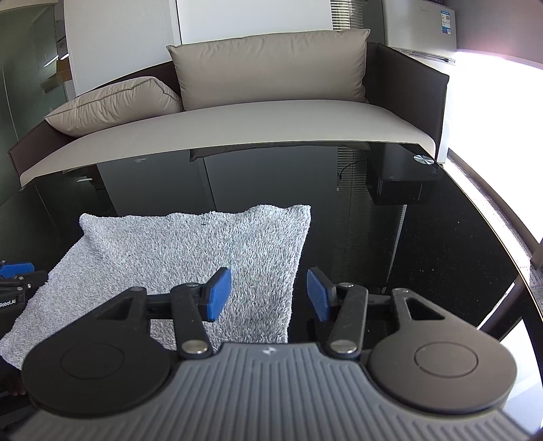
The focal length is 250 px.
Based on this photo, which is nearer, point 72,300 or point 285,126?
point 72,300

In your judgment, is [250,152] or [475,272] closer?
[475,272]

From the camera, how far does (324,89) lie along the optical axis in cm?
100.9

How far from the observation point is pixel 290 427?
34 millimetres

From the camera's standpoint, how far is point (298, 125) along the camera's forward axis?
2.251 feet

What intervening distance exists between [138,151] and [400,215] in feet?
2.305

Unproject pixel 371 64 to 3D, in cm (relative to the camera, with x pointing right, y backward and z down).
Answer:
(48.3, -97.2, -72.3)

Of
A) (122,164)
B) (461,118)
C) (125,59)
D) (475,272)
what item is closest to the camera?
(475,272)

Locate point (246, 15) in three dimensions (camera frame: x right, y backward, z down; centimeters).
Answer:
(-13.4, -108.6, -113.1)

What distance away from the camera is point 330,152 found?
0.415 metres

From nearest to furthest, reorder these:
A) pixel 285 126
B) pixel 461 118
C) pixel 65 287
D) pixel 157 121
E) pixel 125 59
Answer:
pixel 65 287
pixel 285 126
pixel 157 121
pixel 461 118
pixel 125 59

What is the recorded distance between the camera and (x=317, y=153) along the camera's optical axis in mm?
410

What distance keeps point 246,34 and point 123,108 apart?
788 mm

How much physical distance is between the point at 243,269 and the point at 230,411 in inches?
6.75

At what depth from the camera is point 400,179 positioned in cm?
32.0

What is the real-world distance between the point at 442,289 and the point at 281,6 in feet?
4.888

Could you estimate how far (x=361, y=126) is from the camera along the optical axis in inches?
25.67

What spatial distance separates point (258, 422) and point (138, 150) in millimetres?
787

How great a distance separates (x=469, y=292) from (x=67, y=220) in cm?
55.6

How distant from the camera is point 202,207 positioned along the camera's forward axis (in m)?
0.312

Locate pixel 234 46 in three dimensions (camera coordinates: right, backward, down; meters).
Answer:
(-0.163, -0.968, -0.785)

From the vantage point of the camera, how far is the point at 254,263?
0.213 meters

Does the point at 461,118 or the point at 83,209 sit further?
the point at 461,118
